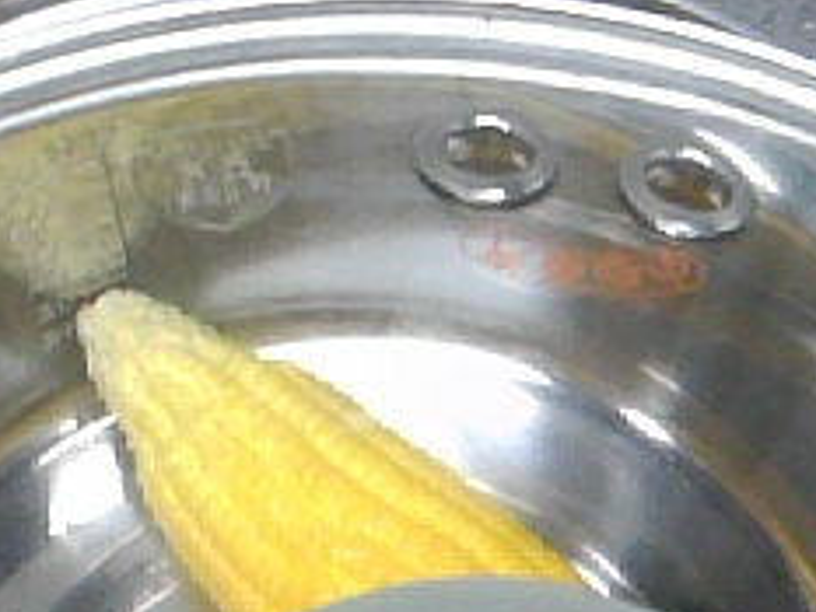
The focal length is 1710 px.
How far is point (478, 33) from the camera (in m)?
0.20
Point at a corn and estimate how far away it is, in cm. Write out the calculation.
Position in the image: (292, 505)
Edge pixels: (217, 604), (355, 406)
Size in pixels = sqrt((355 - 217)^2 + (604 - 406)^2) = 241 px
Actual size ≈ 4.1 cm
Depth = focal length * actual size / size in pixels = 1710 * 4.1 / 241 = 29.1 cm
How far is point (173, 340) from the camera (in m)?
0.30
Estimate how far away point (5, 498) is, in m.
0.31
